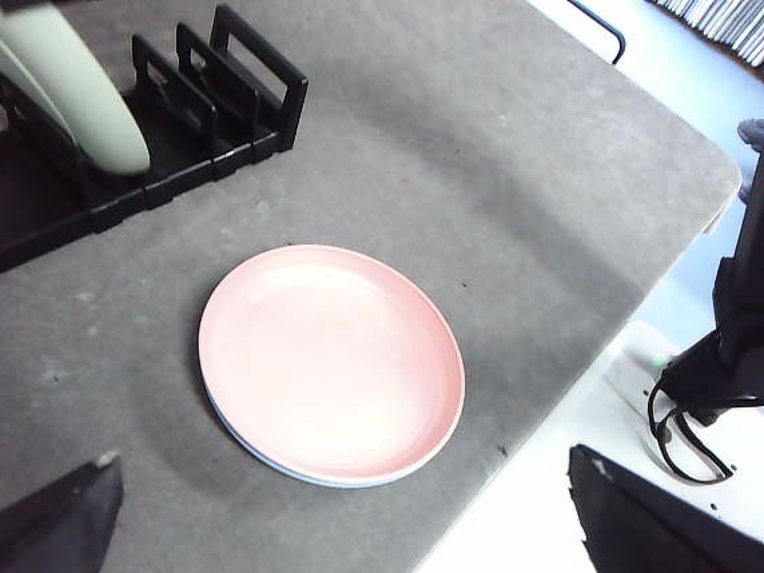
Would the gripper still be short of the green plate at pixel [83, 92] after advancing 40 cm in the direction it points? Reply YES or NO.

NO

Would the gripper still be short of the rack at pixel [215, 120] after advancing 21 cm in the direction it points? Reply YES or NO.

YES

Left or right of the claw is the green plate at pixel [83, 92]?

left

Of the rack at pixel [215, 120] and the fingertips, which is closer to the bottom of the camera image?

the fingertips

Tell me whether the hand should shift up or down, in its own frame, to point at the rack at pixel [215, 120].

up

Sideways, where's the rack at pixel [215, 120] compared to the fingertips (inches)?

left by 4.2

